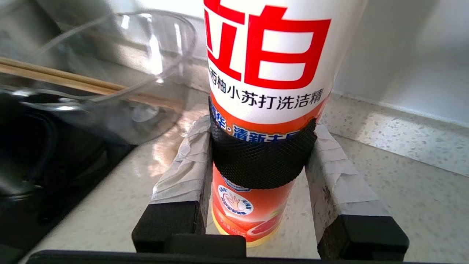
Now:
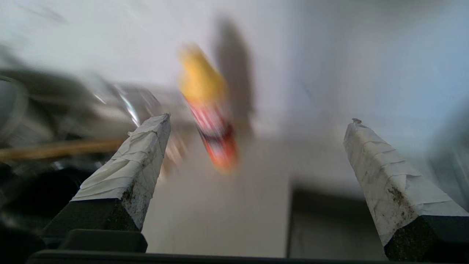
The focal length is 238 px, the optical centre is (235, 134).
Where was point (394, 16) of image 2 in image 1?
out of view
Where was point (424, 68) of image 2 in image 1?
out of view
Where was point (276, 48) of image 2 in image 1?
out of view
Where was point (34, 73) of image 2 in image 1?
out of view
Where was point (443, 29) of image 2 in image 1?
out of view
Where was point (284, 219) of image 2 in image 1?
out of view
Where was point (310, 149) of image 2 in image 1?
out of view
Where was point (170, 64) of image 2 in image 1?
out of view
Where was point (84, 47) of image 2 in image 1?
out of view
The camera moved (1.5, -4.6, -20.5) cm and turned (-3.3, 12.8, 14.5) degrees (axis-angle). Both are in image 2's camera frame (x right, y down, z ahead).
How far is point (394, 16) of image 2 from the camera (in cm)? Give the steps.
Match in image 1: out of view, so can't triangulate
Depth ≈ 26.8 cm
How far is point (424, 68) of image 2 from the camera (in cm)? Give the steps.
Match in image 1: out of view, so can't triangulate
Depth ≈ 30.7 cm
